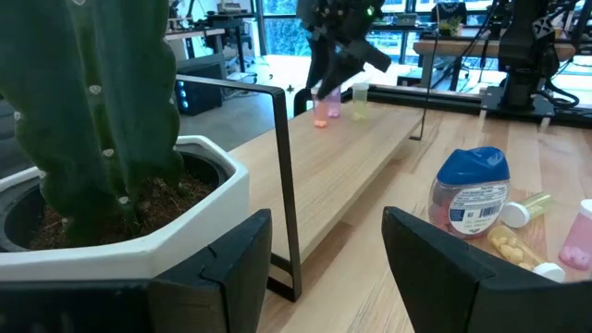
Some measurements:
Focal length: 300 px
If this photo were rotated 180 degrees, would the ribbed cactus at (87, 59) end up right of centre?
Yes.

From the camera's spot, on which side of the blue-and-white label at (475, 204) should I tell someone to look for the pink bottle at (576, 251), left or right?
Right.

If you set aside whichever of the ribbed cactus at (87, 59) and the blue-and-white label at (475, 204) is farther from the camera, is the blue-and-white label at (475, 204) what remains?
No.

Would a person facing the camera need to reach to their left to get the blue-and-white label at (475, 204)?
Yes.

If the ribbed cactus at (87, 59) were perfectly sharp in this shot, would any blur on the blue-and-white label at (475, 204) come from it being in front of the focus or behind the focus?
Behind the focus.

